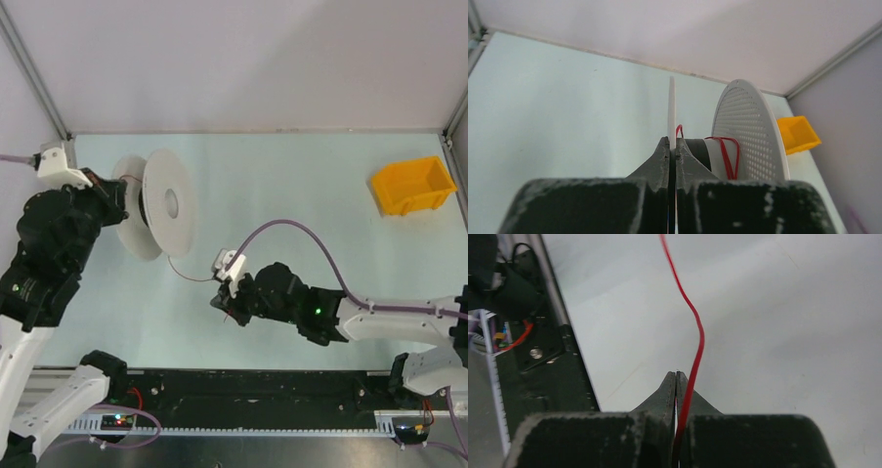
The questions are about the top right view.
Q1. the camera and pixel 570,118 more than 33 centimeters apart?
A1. yes

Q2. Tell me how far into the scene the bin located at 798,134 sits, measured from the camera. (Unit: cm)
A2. 82.4 centimeters

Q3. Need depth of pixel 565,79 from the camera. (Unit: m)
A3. 0.581 meters

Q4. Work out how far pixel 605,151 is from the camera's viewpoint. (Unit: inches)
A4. 20.4 inches

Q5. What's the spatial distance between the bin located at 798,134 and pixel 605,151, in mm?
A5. 731 millimeters

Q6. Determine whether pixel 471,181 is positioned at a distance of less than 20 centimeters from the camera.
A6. no

